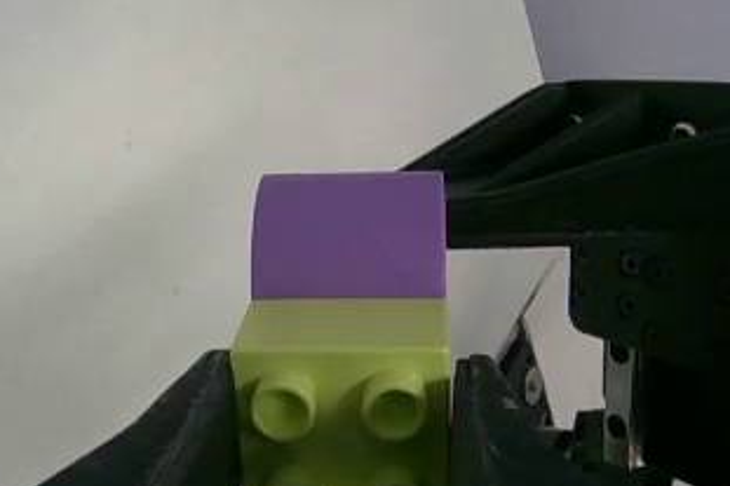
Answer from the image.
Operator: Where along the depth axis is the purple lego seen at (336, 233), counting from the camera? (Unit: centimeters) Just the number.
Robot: 14.7
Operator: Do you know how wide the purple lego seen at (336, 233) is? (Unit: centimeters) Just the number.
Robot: 2.0
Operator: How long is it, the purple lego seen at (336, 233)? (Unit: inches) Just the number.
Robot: 1.2
